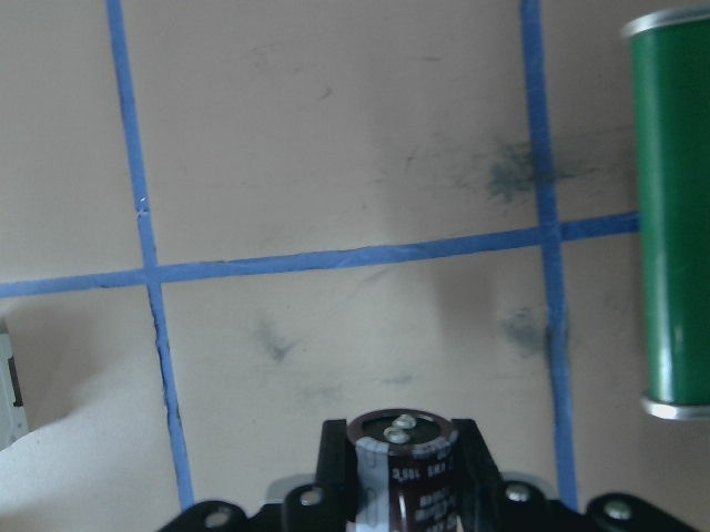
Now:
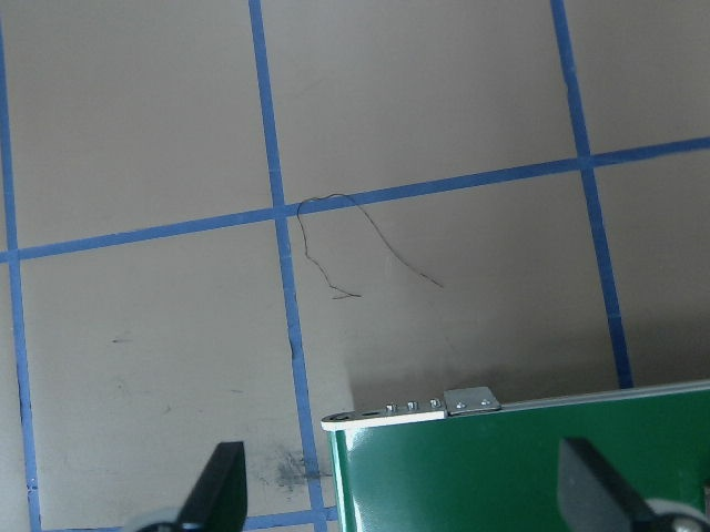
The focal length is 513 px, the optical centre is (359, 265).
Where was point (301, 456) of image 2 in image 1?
[527, 150]
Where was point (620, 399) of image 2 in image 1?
out of view
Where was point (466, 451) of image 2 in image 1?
out of view
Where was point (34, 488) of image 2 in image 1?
[146, 210]
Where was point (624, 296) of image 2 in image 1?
out of view
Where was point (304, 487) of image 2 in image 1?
[529, 194]
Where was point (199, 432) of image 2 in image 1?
[373, 123]
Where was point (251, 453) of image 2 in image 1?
[450, 150]
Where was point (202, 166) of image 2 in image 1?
out of view
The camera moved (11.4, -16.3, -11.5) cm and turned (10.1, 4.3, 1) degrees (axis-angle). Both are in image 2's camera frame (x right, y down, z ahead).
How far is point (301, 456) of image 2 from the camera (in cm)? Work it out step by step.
Match in image 1: (527, 150)
Lens distortion: small
With the camera's turn undone = (527, 150) rotated by (-10.1, -4.3, -1) degrees = (481, 241)
Disparity in y = 241 - 456 = -215 px
Pixels from centre = 241 - 265 = -24 px
Depth = (focal length * move down - pixels from centre * move ahead) / disparity = (513 * (-16.3) - (-24) * (-11.5)) / (-215) = (-8361.9 - 276) / (-215) = -8637.9 / (-215) = 40.2 cm
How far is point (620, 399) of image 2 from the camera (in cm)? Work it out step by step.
Match in image 1: out of view, so can't triangulate
Depth ≈ 31.3 cm
